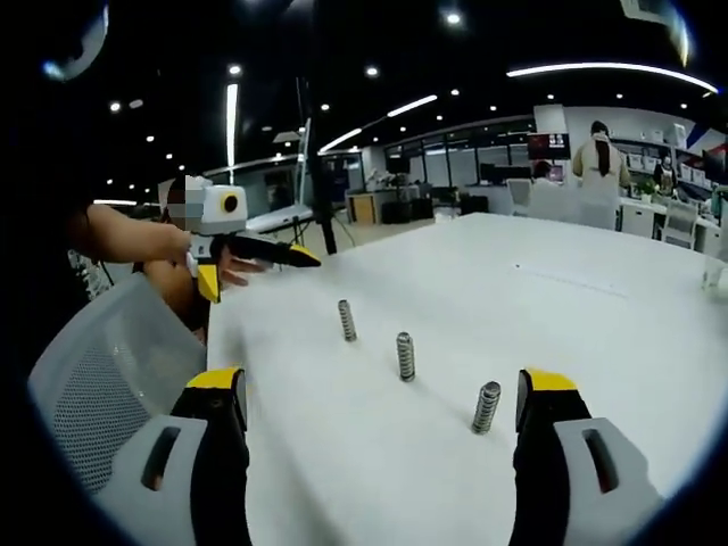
**Question:** what's the real distance pixel 569,300 to pixel 571,226
[1] 66.8 cm [2] 44.9 cm
**Answer:** 1

**Question:** Pixel 242,179 — depth?
[1] 1806.7 cm [2] 466.9 cm [3] 918.4 cm [4] 3554.1 cm
**Answer:** 2

**Question:** Which object has the greater depth, pixel 571,226 or pixel 342,346?
[1] pixel 342,346 [2] pixel 571,226
**Answer:** 2

**Question:** Tell me how far into the scene pixel 569,300 sits, measured from the camera.
[1] 62.7 cm [2] 29.5 cm [3] 133.4 cm
**Answer:** 2

**Question:** Tell me the distance from the camera to pixel 200,196.
[1] 24.0 cm [2] 6.0 cm [3] 47.9 cm [4] 12.0 cm
**Answer:** 1

**Question:** From the camera, how far is pixel 547,322?
[1] 26.4 cm [2] 39.8 cm
**Answer:** 1

**Question:** Can you tell how far pixel 482,463 is from the camera?
[1] 12.4 cm [2] 25.5 cm
**Answer:** 1

